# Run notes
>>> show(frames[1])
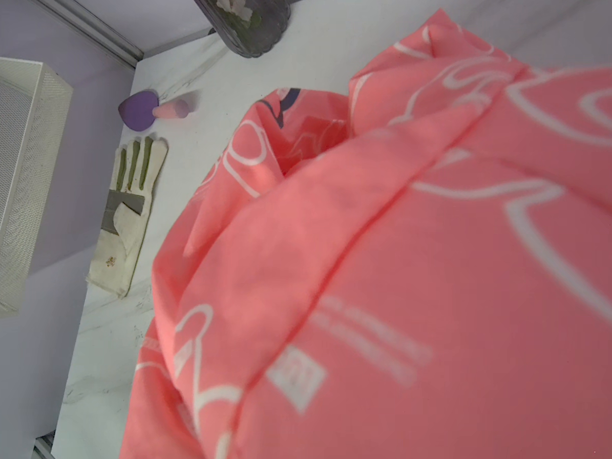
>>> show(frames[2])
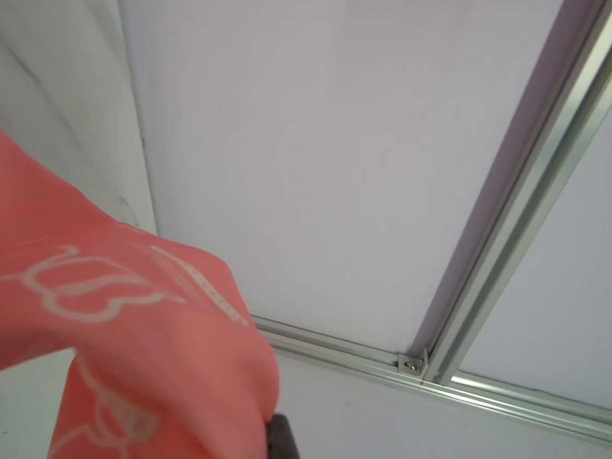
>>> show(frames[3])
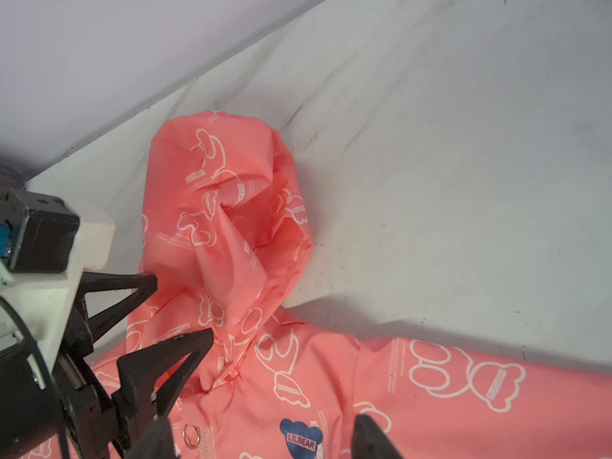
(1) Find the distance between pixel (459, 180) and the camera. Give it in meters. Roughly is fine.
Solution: 0.31 meters
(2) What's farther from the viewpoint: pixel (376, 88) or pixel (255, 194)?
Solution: pixel (376, 88)
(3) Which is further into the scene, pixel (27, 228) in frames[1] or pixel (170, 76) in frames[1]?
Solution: pixel (170, 76) in frames[1]
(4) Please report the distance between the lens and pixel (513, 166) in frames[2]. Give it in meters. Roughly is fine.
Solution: 0.35 meters
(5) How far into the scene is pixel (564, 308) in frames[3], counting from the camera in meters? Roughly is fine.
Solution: 0.26 meters
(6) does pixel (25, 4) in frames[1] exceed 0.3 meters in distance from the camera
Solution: yes
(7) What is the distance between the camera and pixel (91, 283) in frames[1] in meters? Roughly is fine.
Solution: 0.57 meters
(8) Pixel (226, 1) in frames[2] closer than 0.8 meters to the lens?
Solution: yes
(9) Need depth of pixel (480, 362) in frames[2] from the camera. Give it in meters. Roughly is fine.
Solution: 0.49 meters
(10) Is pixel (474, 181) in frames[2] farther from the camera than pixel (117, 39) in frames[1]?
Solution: no
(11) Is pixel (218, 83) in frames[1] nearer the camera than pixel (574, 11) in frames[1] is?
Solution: no
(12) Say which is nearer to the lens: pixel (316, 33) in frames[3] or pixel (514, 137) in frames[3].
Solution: pixel (514, 137) in frames[3]
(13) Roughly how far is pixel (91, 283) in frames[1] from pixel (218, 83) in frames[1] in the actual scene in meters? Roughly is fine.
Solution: 0.39 meters
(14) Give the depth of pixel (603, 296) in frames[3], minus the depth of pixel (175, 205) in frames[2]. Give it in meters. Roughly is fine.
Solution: -0.20 meters
